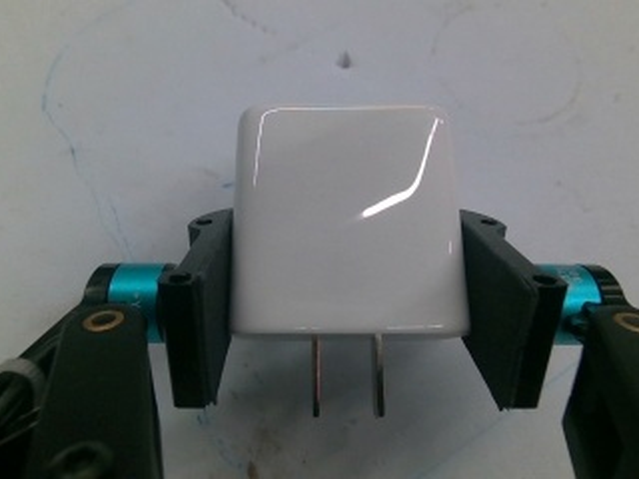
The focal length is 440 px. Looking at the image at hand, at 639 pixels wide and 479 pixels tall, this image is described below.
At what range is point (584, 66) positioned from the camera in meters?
0.149

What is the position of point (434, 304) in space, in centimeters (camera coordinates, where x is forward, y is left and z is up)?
(8.7, -2.3, -1.3)

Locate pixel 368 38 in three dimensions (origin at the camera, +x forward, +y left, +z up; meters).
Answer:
(0.150, -0.017, 0.070)

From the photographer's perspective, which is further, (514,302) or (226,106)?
(226,106)

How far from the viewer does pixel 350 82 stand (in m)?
0.144

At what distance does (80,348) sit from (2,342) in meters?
0.073

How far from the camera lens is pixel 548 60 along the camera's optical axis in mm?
149

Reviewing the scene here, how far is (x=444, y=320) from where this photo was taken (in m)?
0.087

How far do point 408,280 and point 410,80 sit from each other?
0.279 ft

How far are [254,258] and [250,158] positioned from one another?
22mm

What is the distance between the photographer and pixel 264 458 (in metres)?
0.106

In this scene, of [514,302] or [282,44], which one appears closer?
[514,302]

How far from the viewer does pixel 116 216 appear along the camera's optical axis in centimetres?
12.6

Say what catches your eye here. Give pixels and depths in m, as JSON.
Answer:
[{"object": "glossy white plug adapter", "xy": [344, 218], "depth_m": 0.089}]

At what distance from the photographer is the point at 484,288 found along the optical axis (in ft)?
0.279

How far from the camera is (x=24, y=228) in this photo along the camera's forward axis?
123 millimetres

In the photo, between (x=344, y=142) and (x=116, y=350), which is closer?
(x=116, y=350)
